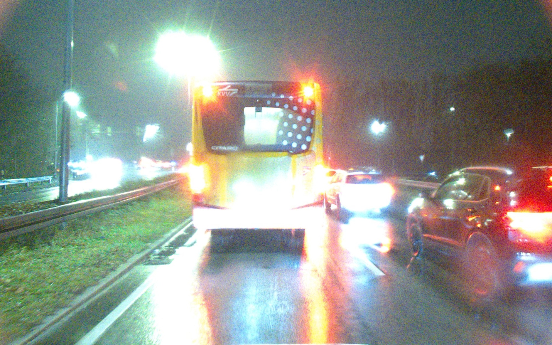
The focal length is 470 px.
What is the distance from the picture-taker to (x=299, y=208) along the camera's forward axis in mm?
8814

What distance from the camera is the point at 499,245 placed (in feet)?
18.3

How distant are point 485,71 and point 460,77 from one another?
6.38 ft

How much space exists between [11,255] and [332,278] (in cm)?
446

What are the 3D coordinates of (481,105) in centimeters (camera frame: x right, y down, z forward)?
(1721, -537, 3946)

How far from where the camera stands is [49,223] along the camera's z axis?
25.9 ft

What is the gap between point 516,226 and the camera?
17.1ft

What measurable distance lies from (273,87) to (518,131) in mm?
20887

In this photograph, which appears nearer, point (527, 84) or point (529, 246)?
point (529, 246)

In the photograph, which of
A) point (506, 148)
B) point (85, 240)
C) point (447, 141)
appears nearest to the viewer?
point (85, 240)

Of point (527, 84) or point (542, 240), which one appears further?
point (527, 84)

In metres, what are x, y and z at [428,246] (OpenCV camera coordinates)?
(2.56, 1.19, 7.99)

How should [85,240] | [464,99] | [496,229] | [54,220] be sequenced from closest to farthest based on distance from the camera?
[496,229] → [54,220] → [85,240] → [464,99]

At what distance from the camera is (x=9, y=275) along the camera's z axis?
5.79m

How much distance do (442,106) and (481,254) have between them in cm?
3770

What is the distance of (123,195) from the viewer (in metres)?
13.0

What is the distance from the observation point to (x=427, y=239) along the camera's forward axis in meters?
7.99

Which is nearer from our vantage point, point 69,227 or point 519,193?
point 519,193

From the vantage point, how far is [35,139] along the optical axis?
4235 centimetres

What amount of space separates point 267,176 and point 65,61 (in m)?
4.43

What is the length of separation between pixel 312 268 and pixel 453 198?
9.21 feet

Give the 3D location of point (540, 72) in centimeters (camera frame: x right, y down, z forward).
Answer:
(2145, -774, 3826)

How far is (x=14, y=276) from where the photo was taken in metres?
5.88
